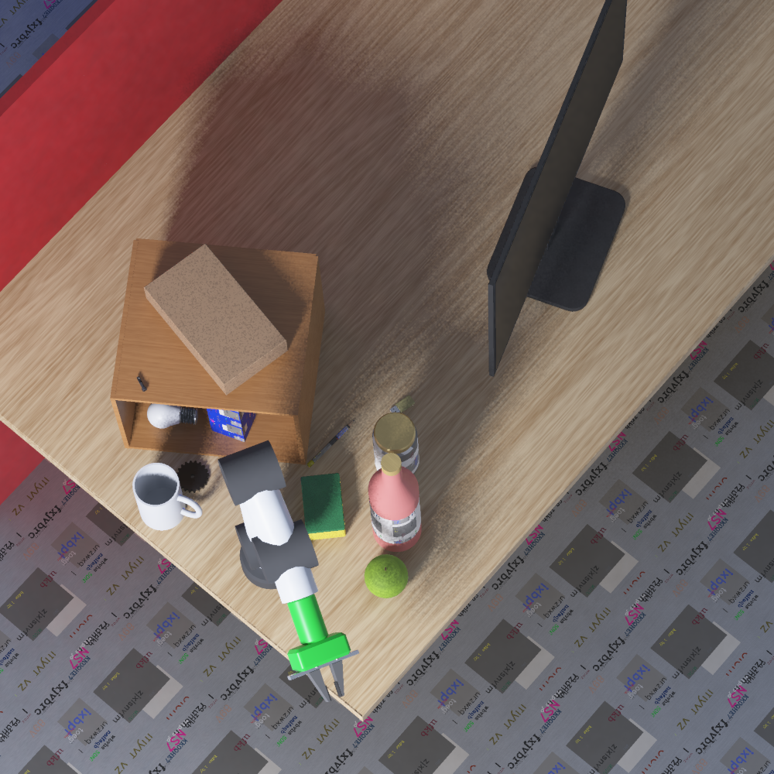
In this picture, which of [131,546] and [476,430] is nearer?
[476,430]

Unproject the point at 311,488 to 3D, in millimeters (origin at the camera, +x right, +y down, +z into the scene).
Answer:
(-117, 156, 5263)

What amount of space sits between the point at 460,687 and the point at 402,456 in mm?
844

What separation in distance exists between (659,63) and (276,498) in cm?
110.4

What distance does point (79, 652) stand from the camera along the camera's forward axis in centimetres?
596.7

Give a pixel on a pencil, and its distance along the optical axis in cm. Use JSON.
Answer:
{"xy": [330, 444], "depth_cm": 532.1}

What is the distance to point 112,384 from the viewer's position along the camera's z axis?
5141mm

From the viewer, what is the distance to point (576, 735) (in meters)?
5.884

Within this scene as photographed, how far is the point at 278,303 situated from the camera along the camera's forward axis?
5181 mm

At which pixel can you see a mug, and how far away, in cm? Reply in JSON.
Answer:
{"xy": [162, 497], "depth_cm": 530.1}

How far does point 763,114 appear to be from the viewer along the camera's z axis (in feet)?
18.079

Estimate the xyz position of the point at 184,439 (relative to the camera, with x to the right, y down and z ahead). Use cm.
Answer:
(-31.7, 8.2, 533.1)

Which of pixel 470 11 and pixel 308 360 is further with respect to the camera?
pixel 470 11

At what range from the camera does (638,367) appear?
5.358 m

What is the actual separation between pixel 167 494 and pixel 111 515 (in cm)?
77.1

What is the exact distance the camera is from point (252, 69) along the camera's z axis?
5.570m

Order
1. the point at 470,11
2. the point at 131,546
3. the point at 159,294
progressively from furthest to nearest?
the point at 131,546 > the point at 470,11 > the point at 159,294

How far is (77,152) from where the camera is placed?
533.2cm

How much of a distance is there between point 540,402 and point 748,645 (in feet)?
2.709
